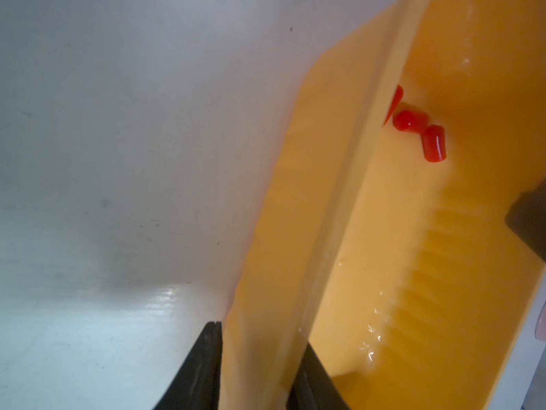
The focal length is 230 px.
Question: Depth reading at pixel (172, 338), in cm? Round it. Digits only.
Answer: 12

Question: Between pixel (234, 188) and pixel (74, 125), which is at greater depth?
Answer: pixel (234, 188)

Question: Looking at this photo, what's the depth of pixel (152, 82), in cm? Round it. Digits only.
Answer: 9

Question: From this vantage point, how far off is pixel (87, 16), in cm? Round it. Digits only.
Answer: 7

Question: Estimate the distance between the camera and pixel (74, 118). Answer in cm. Round it. Digits only.
Answer: 8

Question: distance from pixel (172, 338) to pixel (234, 188), in cm? Round it. Digits only.
Answer: 8

Question: What depth does the camera see pixel (210, 62) at, in cm? Round it. Digits only.
Answer: 10

Question: What is the direct line distance between pixel (152, 82) and pixel (87, 16), in cm? Round it. Digits only.
Answer: 3

